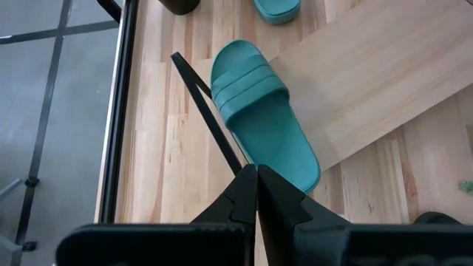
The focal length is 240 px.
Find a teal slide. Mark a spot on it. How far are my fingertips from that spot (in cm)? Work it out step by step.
Where the fingertips would meet: at (260, 176), depth ≈ 11.0 cm
Teal slide: at (250, 92), depth ≈ 32.6 cm
Forward = object depth − fingertip depth = 32.6 − 11.0 = 21.6 cm
Right of the fingertips ≈ 0.6 cm
Down from the fingertips ≈ -7.7 cm
Total distance = √(forward² + right² + down²) = √(21.6² + 0.6² + (-7.7)²) = 22.9 cm
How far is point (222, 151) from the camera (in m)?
0.243
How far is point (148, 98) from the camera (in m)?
0.489
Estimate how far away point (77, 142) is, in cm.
157.7
